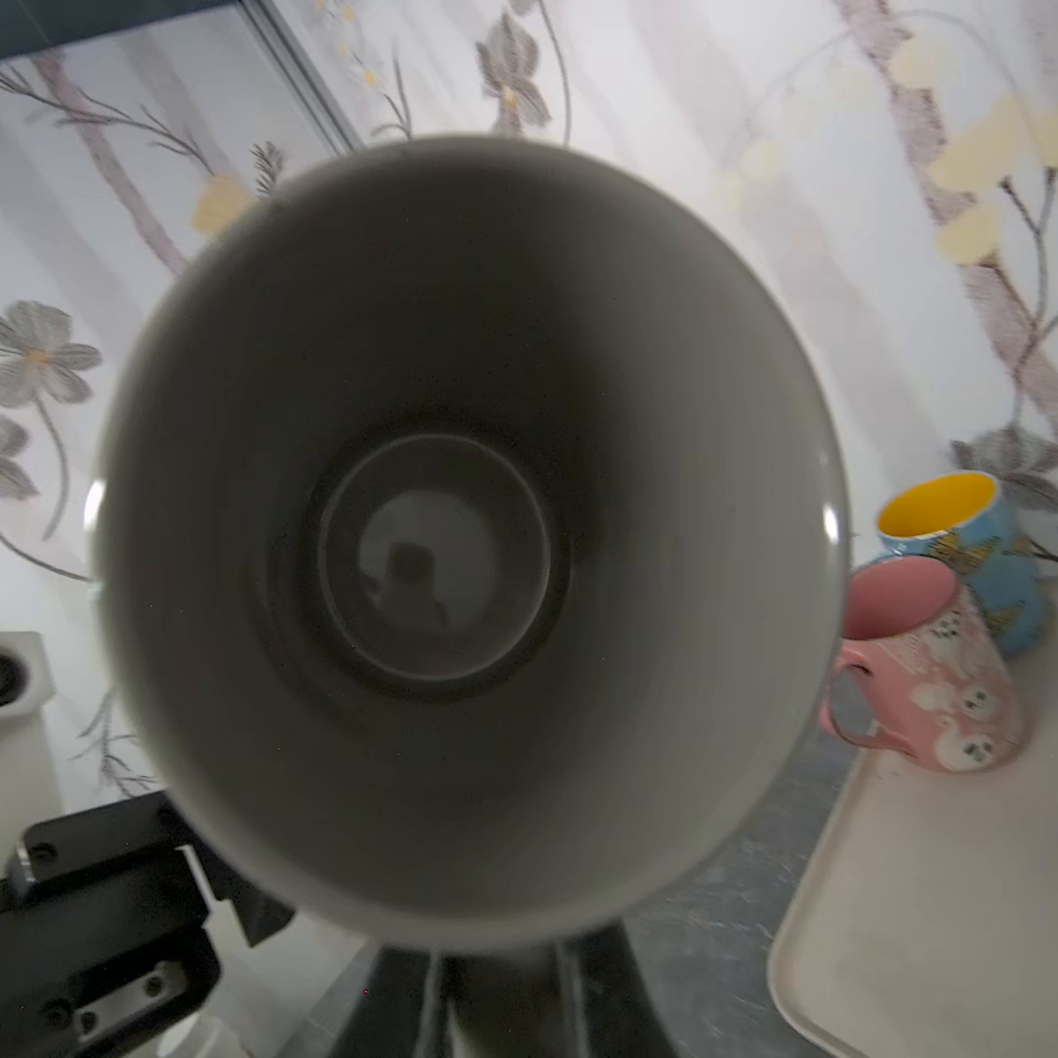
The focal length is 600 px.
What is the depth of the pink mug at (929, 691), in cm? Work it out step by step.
Actual span ≈ 12.6 cm
Endpoints: (913, 761), (957, 577)
Span in the image = √((957 - 913)² + (761 - 577)²) = 189 px
Depth = focal length · actual span / span in the image = 600 · 12.6 / 189 = 40.0 cm
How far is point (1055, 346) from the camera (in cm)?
44.0
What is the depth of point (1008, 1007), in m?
0.30
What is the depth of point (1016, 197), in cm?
41.4
